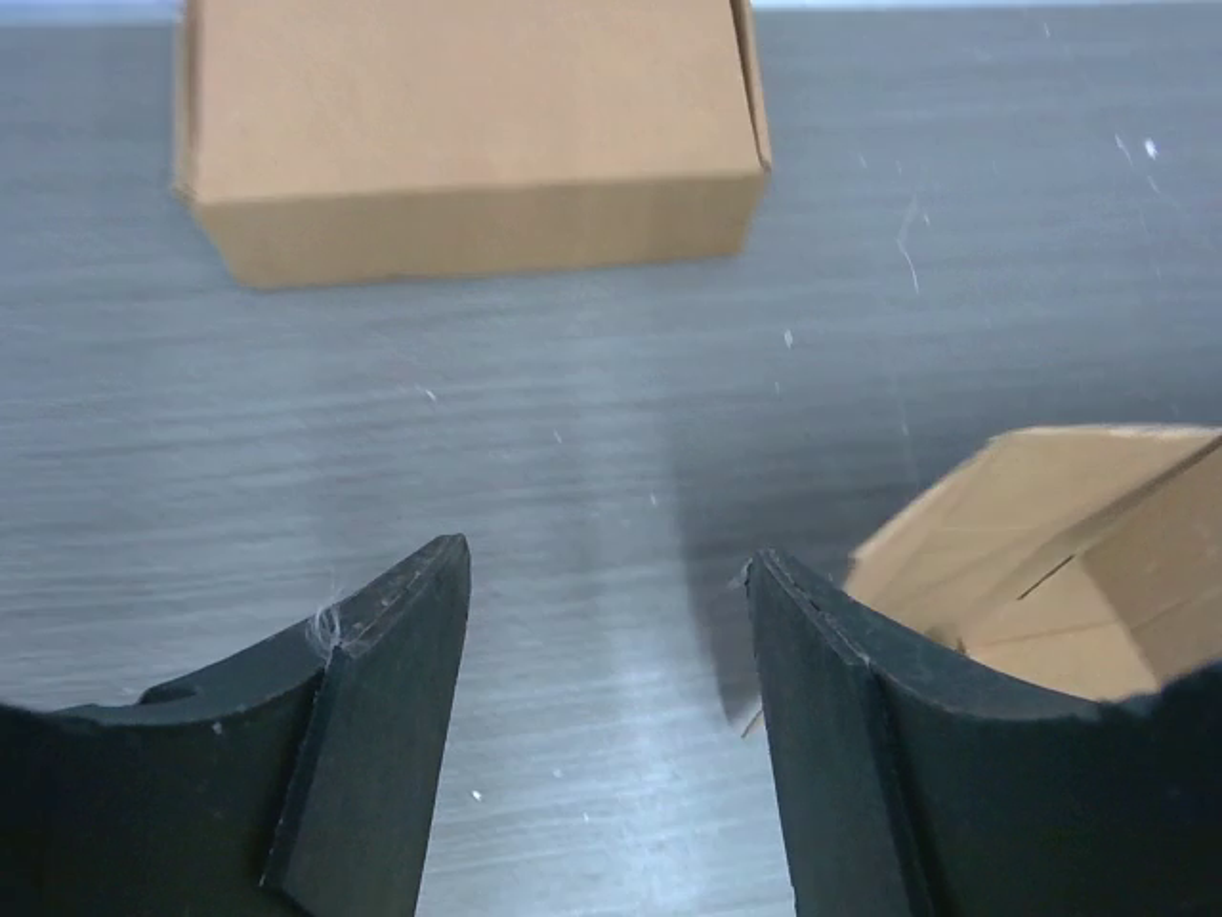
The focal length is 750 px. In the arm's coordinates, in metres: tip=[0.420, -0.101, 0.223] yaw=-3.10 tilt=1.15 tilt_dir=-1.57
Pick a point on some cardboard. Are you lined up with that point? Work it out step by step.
Cardboard: pixel (363, 138)
Spot straight below the gripper: (564, 615)
Error right in the image ≈ -0.097 m
Error up in the image ≈ 0.201 m
Image right, in the arm's axes = (cos(yaw), sin(yaw)) = (cos(-3.10), sin(-3.10)) = (-0.999, -0.042)
Image up, in the arm's axes = (-sin(yaw), cos(yaw)) = (0.042, -0.999)
Move = error right · image right + error up · image up = -0.097 · (-0.999, -0.042) + 0.201 · (0.042, -0.999) = (0.105, -0.197) m
New position = tip + move = (0.420, -0.101) + (0.105, -0.197) = (0.525, -0.298) m
Length of the move = √(0.105² + (-0.197)²) = 0.223 m
Lined up (within 0.02 m)? 0.223 ≥ 0.02, so no
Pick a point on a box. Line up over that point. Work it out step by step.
Box: pixel (1024, 564)
Spot straight below the gripper: (564, 615)
Error right in the image ≈ 0.169 m
Error up in the image ≈ 0.015 m
Image right, in the arm's axes = (cos(yaw), sin(yaw)) = (cos(-3.10), sin(-3.10)) = (-0.999, -0.042)
Image up, in the arm's axes = (-sin(yaw), cos(yaw)) = (0.042, -0.999)
Move = error right · image right + error up · image up = 0.169 · (-0.999, -0.042) + 0.015 · (0.042, -0.999) = (-0.168, -0.022) m
New position = tip + move = (0.420, -0.101) + (-0.168, -0.022) = (0.252, -0.123) m
Length of the move = √((-0.168)² + (-0.022)²) = 0.169 m
Already lined up (within 0.02 m)? 0.169 ≥ 0.02, so no
